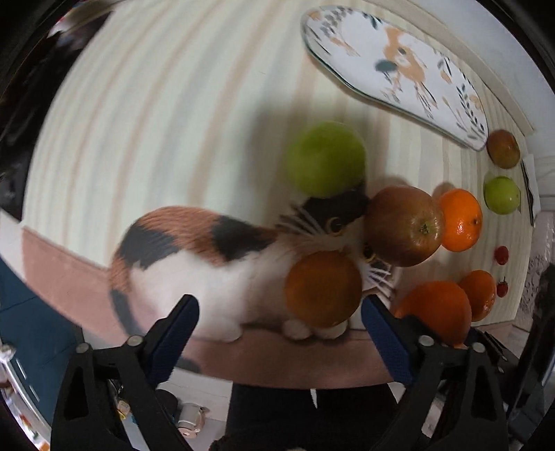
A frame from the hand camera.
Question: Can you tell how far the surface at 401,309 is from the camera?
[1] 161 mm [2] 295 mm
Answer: [1] 161 mm

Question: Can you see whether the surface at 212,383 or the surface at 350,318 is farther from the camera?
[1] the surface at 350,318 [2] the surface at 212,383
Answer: [2] the surface at 212,383

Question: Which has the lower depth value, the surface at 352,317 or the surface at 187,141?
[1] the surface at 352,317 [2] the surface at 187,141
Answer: [2] the surface at 187,141

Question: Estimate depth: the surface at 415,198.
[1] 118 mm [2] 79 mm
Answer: [1] 118 mm

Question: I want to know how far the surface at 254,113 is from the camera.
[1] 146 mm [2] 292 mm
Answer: [1] 146 mm

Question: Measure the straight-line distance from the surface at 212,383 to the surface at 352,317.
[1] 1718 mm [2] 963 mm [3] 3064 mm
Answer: [2] 963 mm

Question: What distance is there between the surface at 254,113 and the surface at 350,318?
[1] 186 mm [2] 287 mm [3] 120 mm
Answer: [1] 186 mm

